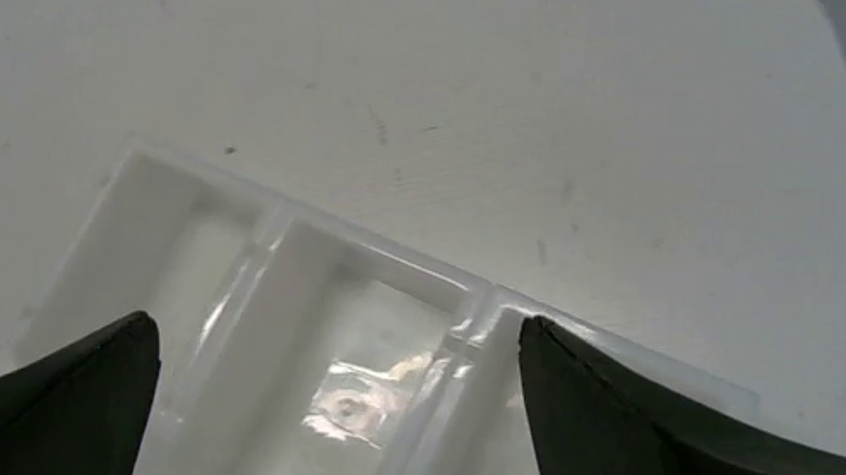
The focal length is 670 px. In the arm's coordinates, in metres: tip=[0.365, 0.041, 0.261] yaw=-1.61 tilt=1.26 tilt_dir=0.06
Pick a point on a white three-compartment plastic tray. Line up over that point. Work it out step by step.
White three-compartment plastic tray: at (338, 424)
Spot straight below the gripper: (463, 423)
Error right in the picture ≈ -0.084 m
Error up in the picture ≈ 0.009 m
Picture right, in the arm's axes = (cos(yaw), sin(yaw)) = (cos(-1.61), sin(-1.61)) = (-0.039, -0.999)
Picture up, in the arm's axes = (-sin(yaw), cos(yaw)) = (0.999, -0.039)
Move = error right × picture right + error up × picture up = -0.084 × (-0.039, -0.999) + 0.009 × (0.999, -0.039) = (0.012, 0.084) m
New position = tip + move = (0.365, 0.041) + (0.012, 0.084) = (0.377, 0.125) m
Length of the move = √(0.012² + 0.084²) = 0.085 m
Lined up already (within 0.02 m)? 0.085 ≥ 0.02, so no
